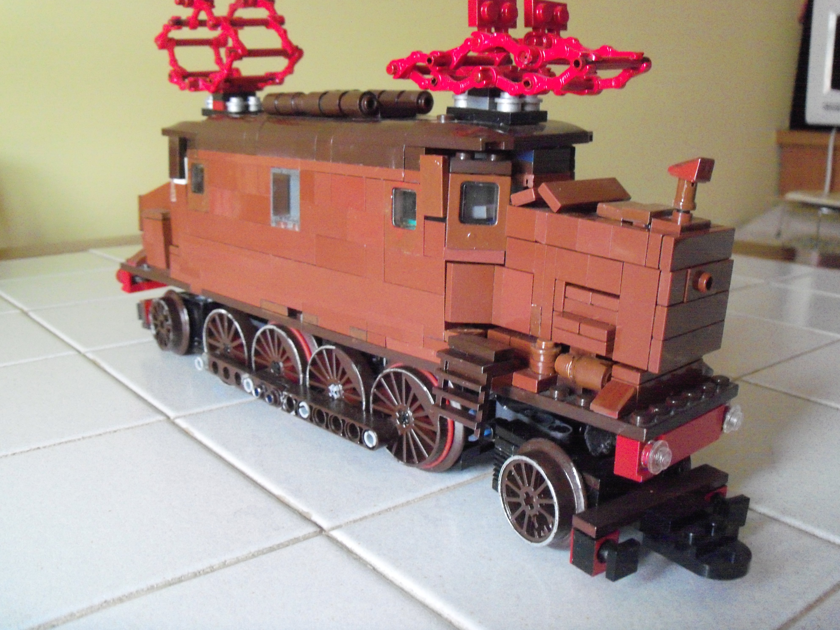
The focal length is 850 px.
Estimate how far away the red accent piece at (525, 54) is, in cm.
23.0
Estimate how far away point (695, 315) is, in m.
0.203
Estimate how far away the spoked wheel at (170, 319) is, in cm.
37.0
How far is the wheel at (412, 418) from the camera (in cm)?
25.0
